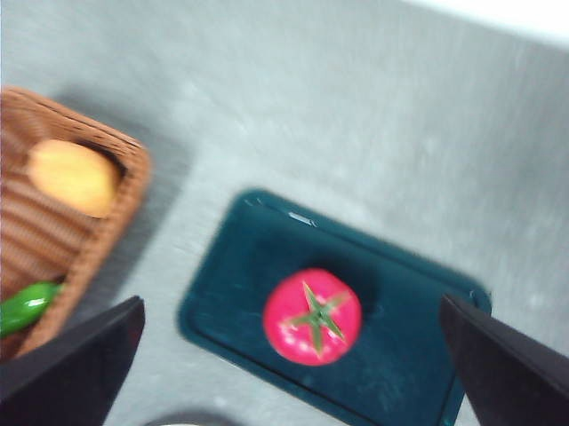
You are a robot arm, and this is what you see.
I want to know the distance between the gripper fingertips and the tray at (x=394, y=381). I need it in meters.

approx. 0.281 meters

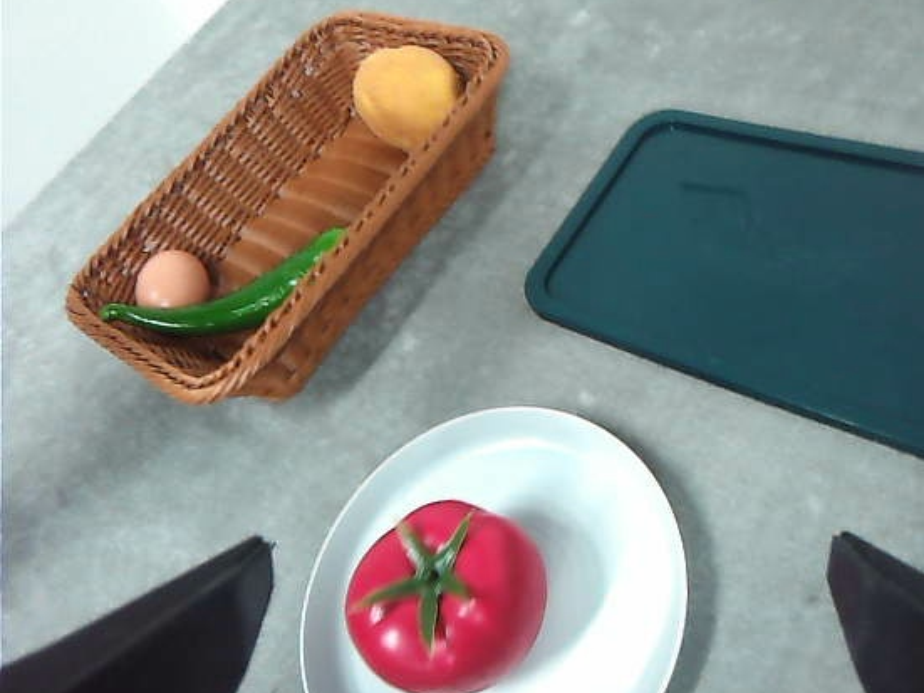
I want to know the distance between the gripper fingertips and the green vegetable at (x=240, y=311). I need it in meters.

approx. 0.395 meters

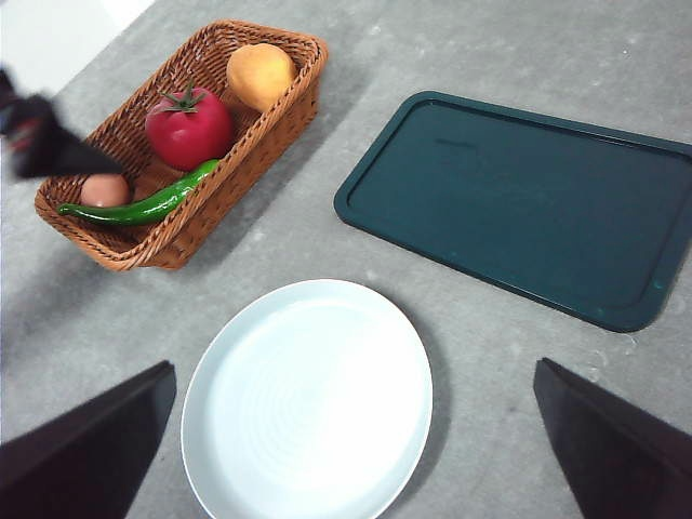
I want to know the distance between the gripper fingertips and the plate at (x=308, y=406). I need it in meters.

approx. 0.242 meters

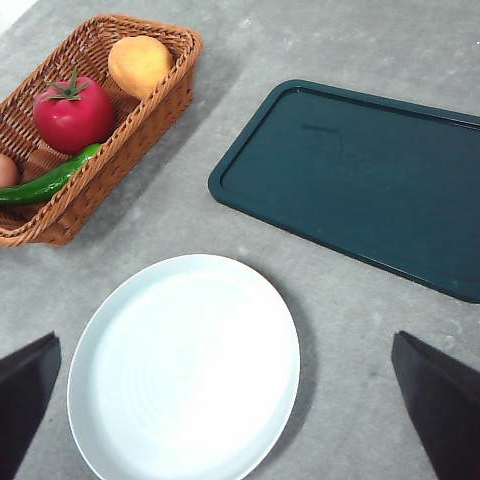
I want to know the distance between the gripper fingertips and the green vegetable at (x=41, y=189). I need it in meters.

approx. 0.393 meters

